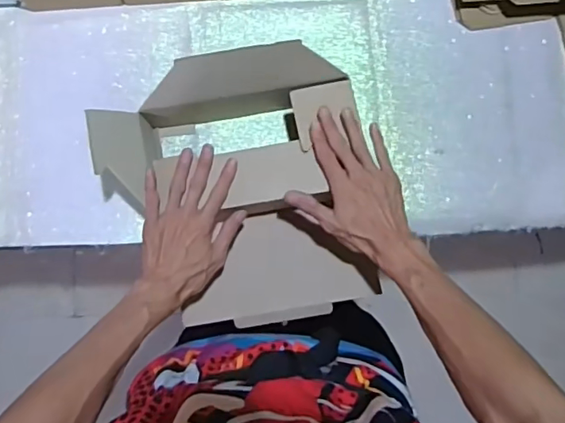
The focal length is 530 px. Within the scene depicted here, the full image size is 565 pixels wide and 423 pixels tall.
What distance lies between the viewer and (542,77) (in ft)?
2.540

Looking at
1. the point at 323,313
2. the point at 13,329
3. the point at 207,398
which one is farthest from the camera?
the point at 13,329

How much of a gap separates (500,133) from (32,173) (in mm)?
678

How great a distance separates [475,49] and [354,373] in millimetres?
493

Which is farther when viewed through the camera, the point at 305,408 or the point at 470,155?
the point at 470,155

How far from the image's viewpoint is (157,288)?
581 mm

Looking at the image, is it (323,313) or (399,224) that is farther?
(323,313)

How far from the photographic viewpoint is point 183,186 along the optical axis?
2.097 ft

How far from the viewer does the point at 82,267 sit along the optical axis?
1.482 meters

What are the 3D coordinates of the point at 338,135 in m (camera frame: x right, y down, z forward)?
(0.066, -0.093, 0.642)

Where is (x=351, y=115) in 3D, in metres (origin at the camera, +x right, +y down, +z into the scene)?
(0.084, -0.118, 0.649)

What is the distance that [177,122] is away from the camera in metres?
0.695

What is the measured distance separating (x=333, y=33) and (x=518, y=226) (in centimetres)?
37.7

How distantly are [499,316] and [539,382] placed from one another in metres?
1.188

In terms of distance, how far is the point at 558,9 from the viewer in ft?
2.439

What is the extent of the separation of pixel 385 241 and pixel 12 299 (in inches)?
50.64

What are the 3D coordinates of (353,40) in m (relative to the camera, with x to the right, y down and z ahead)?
(0.103, -0.251, 0.770)

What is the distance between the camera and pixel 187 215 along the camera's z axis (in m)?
0.630

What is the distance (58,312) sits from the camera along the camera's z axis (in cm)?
151.6

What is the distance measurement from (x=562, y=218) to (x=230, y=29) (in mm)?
539

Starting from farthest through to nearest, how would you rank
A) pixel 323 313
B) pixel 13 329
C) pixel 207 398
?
pixel 13 329 > pixel 323 313 > pixel 207 398

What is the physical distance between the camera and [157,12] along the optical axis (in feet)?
2.510

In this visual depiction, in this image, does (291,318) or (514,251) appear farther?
(514,251)
